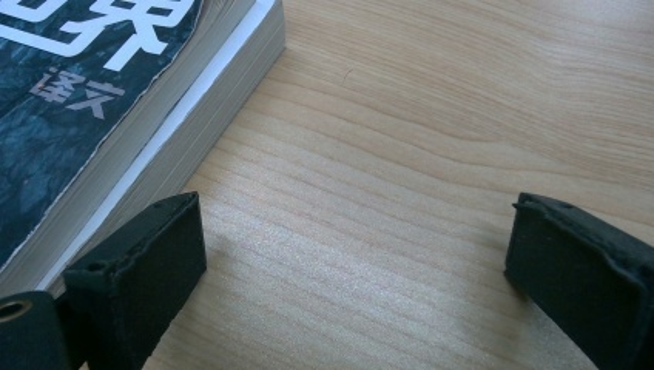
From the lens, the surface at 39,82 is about 0.10m away.
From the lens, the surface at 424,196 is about 0.11m away.
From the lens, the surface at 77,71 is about 0.10m away.
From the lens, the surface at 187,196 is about 0.08m away.
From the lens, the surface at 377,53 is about 0.14m away.
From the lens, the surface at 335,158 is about 0.12m away.
